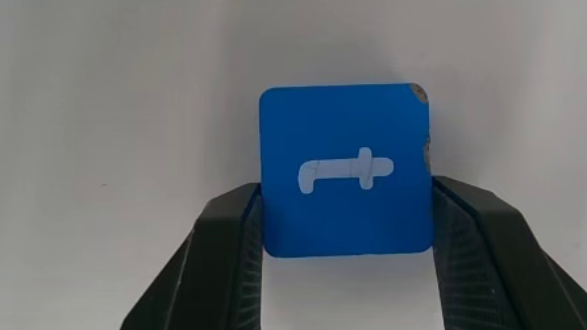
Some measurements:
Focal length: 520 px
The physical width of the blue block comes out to 3 cm.
